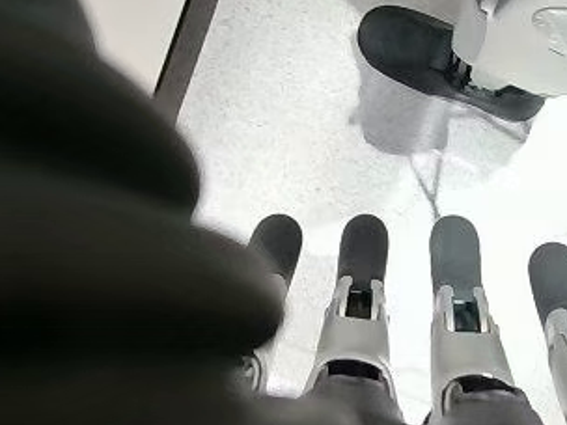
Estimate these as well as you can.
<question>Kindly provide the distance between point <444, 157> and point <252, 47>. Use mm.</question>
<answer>211 mm.</answer>
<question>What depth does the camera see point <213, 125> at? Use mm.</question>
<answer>552 mm.</answer>
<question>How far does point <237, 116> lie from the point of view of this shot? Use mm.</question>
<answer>546 mm.</answer>
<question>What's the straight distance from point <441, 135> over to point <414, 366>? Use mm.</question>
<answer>221 mm.</answer>
